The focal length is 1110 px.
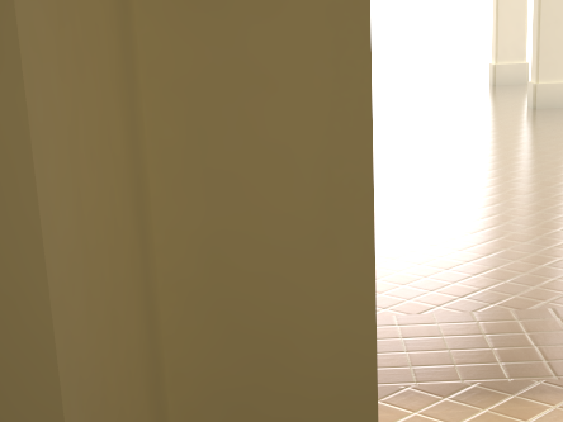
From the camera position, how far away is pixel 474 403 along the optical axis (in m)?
6.72

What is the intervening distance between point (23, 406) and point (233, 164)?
1025 mm

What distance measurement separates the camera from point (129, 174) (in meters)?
1.99

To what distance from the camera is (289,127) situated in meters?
2.24

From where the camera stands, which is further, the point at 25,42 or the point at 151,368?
the point at 151,368

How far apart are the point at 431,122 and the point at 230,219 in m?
16.6

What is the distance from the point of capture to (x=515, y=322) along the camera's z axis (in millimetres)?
8222

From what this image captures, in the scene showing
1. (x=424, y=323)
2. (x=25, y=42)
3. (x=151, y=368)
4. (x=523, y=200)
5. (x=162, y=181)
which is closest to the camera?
(x=25, y=42)

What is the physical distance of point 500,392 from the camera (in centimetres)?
688

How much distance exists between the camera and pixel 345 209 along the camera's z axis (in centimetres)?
227

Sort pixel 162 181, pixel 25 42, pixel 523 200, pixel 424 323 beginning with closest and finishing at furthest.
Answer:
pixel 25 42 < pixel 162 181 < pixel 424 323 < pixel 523 200

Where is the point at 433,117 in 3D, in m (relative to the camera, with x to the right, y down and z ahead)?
(2.57, -1.56, 19.20)

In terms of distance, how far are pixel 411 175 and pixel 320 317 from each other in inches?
470

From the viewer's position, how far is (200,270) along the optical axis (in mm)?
2298

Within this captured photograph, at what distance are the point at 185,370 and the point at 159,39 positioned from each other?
68 cm

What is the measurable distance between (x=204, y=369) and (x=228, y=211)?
0.35 metres

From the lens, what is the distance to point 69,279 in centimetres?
139

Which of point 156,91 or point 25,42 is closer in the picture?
point 25,42

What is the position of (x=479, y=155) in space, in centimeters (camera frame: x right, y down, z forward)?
(270, -74, 1534)

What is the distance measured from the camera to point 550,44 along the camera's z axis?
19.4m

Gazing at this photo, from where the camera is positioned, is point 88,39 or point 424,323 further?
point 424,323

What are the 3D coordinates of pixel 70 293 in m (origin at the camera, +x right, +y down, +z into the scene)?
(-0.26, 0.10, 1.39)

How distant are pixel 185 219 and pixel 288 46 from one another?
1.31 ft
